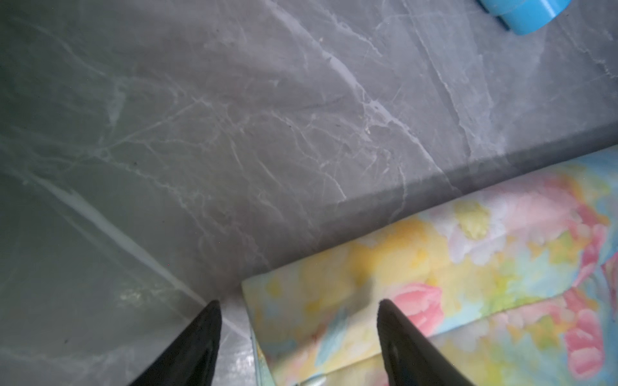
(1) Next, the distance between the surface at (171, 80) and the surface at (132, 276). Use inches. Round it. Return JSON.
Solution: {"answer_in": 3}
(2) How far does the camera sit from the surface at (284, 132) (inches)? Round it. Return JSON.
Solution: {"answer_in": 4}
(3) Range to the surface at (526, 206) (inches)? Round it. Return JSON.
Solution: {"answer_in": 5}
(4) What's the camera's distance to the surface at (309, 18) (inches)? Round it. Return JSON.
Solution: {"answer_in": 4}
